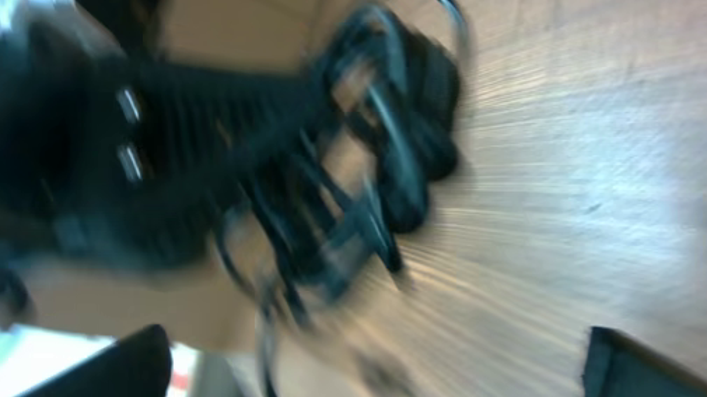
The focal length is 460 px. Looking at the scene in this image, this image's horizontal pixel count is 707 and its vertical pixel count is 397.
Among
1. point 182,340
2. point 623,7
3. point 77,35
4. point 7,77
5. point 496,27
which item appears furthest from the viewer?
point 182,340

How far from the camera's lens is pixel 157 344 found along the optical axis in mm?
91

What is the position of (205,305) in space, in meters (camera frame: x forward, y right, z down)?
(0.851, -0.268, 0.194)

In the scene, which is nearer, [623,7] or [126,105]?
[126,105]

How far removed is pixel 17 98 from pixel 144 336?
3.53 inches

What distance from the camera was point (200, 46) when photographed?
837mm

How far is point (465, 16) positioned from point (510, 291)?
0.258 meters

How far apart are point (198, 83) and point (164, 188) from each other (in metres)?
0.035

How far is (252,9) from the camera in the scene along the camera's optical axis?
869 mm

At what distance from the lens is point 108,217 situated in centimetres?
13.0

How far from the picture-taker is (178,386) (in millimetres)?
1911

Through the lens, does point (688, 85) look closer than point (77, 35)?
No

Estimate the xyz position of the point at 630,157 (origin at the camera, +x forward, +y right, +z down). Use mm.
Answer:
(230, 148, -22)

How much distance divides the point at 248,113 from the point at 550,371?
215 mm

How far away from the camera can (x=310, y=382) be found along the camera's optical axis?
0.532m

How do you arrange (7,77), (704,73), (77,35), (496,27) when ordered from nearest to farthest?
(7,77)
(77,35)
(704,73)
(496,27)

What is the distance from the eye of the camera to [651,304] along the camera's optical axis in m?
0.205

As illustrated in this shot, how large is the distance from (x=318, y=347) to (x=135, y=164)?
1.425 ft

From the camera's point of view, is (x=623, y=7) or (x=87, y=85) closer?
(x=87, y=85)

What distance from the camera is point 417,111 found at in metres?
0.132

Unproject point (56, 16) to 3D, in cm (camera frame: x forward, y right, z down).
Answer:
(16.6, -10.5, -6.5)

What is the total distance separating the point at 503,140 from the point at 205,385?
7.403ft

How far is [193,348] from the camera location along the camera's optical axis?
0.849 meters
